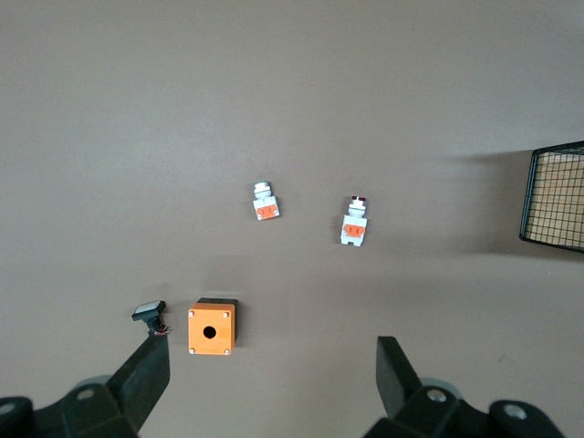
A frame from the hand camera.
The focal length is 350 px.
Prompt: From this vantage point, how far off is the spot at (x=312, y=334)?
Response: roughly 25.3 inches

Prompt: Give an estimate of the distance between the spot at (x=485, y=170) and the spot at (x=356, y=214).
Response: roughly 9.5 inches

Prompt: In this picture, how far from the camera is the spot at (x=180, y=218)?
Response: roughly 24.7 inches

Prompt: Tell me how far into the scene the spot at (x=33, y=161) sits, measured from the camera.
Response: roughly 24.5 inches

